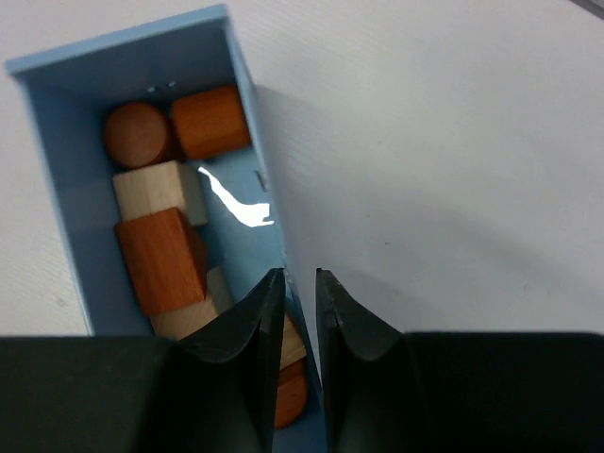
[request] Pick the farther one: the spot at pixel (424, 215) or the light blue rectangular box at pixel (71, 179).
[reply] The spot at pixel (424, 215) lies farther out.
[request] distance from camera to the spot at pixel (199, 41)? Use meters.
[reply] The spot at pixel (199, 41) sits about 0.136 meters away.
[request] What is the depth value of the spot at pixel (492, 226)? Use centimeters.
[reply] Roughly 19.5 centimeters from the viewpoint.
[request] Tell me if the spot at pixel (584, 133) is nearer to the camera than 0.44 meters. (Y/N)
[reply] Y
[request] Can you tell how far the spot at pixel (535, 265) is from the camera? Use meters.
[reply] The camera is 0.196 meters from the spot at pixel (535, 265).
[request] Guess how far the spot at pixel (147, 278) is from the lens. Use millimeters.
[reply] Its depth is about 162 millimeters.
